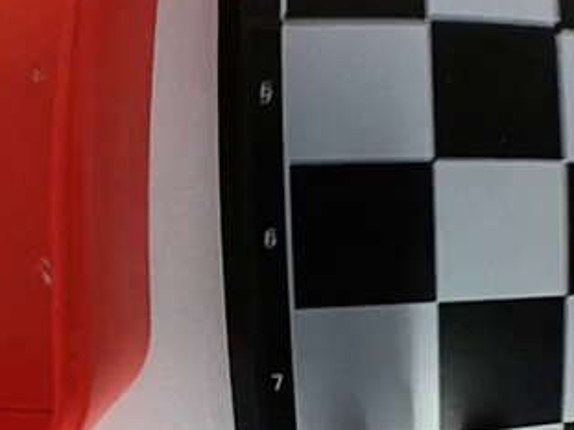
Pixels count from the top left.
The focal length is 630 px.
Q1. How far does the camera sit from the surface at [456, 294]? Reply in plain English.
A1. Close to 0.135 meters.

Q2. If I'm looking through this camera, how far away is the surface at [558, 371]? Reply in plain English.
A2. 0.135 meters.

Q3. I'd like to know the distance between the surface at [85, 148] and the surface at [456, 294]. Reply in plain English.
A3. Approximately 0.085 meters.

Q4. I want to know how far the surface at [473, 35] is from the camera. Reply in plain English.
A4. Roughly 0.136 meters from the viewpoint.

